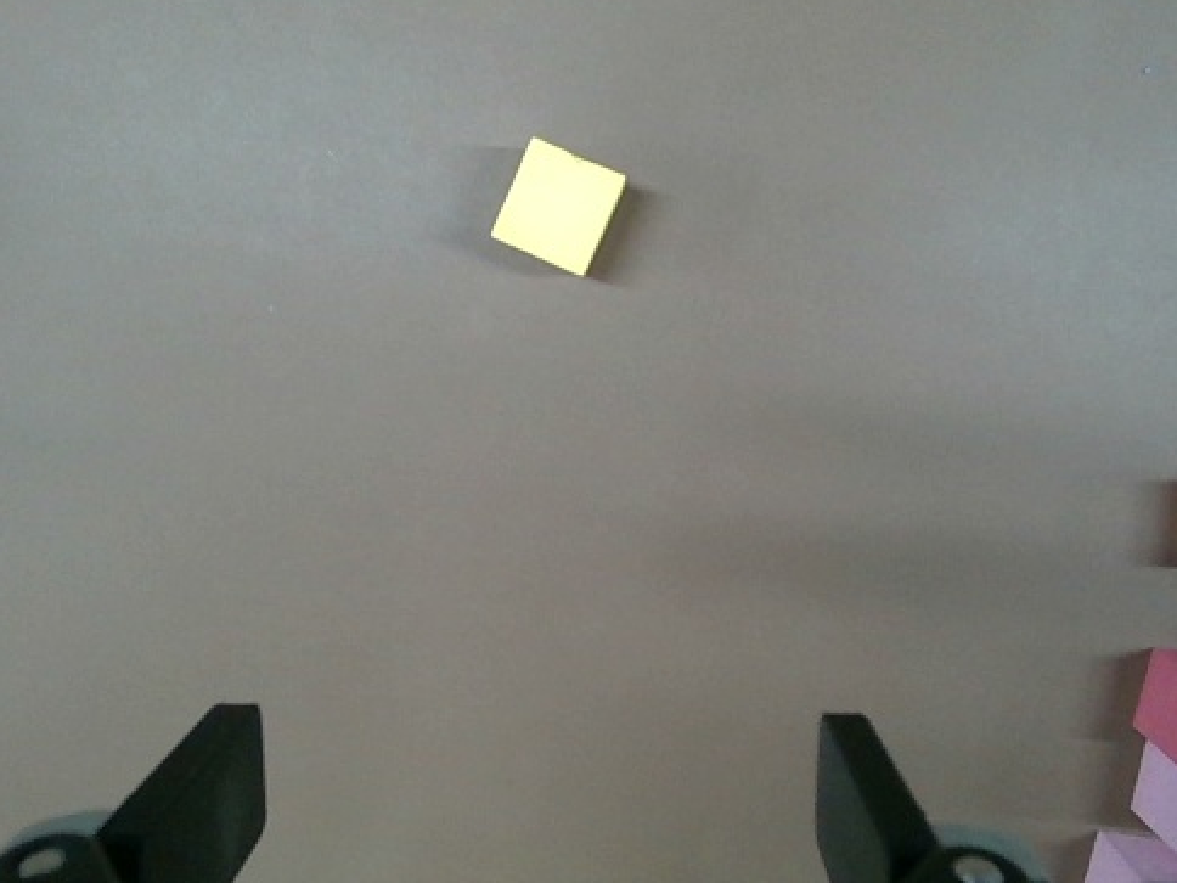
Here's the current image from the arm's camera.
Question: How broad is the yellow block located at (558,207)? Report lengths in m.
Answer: Around 0.059 m

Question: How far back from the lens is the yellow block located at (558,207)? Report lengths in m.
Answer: Around 0.548 m

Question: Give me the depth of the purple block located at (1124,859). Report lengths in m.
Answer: Around 0.644 m

